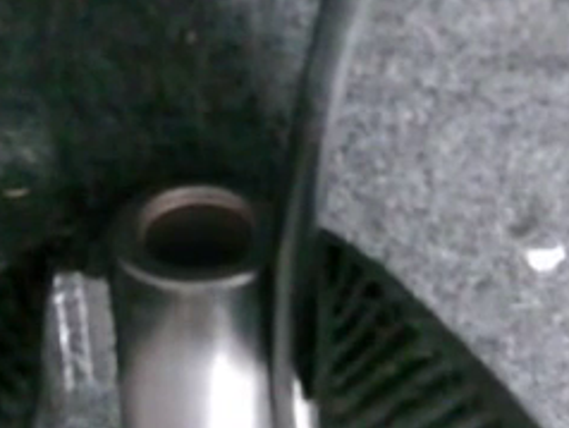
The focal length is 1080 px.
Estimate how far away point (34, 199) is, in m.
0.15
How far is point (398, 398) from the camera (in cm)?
10.2
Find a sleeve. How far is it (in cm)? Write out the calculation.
Pixel: (190, 393)
Endpoints: (117, 353), (265, 351)
Span in pixels = sqrt((265 - 117)^2 + (353 - 351)^2) = 148 px
Real span ≈ 1.7 cm
Distance = focal length * real span / span in pixels = 1080 * 1.7 / 148 = 12.4 cm
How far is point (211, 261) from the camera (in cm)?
12.7
